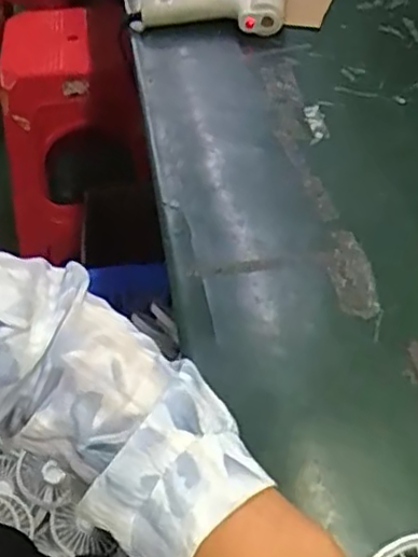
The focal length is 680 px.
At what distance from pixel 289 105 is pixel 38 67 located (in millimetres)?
697

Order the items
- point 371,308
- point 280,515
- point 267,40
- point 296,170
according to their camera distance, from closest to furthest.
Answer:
point 280,515 → point 371,308 → point 296,170 → point 267,40

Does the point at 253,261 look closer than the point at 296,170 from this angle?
Yes

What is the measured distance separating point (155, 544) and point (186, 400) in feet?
0.214

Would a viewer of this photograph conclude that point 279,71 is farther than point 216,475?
Yes

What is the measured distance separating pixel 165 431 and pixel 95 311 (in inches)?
3.40

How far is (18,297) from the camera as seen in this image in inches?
13.30

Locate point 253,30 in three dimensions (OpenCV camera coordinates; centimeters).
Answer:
(4.7, -25.9, 69.4)

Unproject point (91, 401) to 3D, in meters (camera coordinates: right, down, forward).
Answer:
(-0.058, 0.060, 0.338)

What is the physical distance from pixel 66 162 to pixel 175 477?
1.329 metres

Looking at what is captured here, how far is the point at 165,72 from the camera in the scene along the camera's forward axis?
0.667 metres

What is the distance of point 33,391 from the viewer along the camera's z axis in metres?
0.355

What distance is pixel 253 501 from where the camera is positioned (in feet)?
1.034

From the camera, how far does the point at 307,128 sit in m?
0.593

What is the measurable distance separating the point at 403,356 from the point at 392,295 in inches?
2.16

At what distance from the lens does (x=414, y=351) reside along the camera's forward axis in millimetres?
432

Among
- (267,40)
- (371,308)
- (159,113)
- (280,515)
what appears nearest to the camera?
(280,515)

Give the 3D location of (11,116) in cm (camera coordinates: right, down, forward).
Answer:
(-34.7, -28.3, 117.7)

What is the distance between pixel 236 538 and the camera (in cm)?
30.1

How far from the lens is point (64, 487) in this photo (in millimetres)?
825

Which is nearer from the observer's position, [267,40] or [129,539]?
[129,539]

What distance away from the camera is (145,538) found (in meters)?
0.324

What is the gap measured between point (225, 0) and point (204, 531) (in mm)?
555
